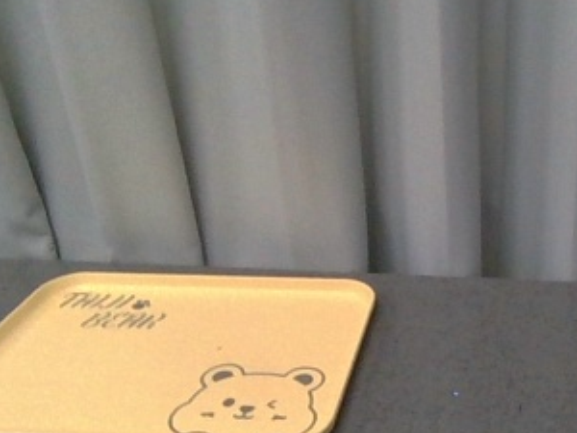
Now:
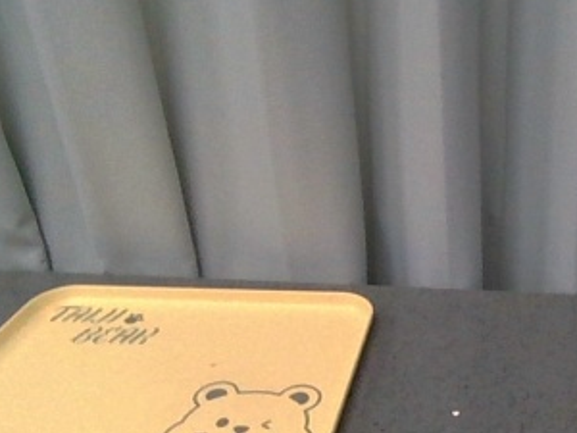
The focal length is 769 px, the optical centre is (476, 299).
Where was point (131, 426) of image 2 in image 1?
[141, 406]
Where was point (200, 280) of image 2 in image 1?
[206, 267]
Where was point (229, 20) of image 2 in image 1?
[236, 12]
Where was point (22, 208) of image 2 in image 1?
[31, 198]
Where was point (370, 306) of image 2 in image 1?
[371, 293]
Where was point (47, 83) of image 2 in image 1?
[57, 74]
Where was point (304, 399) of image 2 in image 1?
[308, 380]
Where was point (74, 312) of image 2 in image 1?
[82, 298]
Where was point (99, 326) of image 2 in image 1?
[107, 311]
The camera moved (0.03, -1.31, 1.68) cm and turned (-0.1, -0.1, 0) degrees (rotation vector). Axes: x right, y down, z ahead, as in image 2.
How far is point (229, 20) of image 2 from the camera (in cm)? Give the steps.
Match in image 1: (236, 12)
Lens distortion: small
Corrected for the turn = (236, 12) rotated by (0.1, 0.1, 0) degrees = (237, 11)
Parallax in y = 11 - 20 = -9 px, too small to triangulate
Depth by eye: about 60.3 cm
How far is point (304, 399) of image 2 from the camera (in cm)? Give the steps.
Match in image 1: (308, 380)
Lens distortion: small
Corrected for the turn = (308, 380) rotated by (0.1, 0.1, 0) degrees = (309, 379)
Parallax in y = 379 - 399 = -20 px
Pixels from centre = 379 - 299 = 80 px
Depth = (focal length * move down - pixels from centre * move ahead) / parallax = (769 * (-1.31) - 80 * 1.68) / (-20) = (-1007.39 - 134.4) / (-20) = -1141.79 / (-20) = 57.1 cm
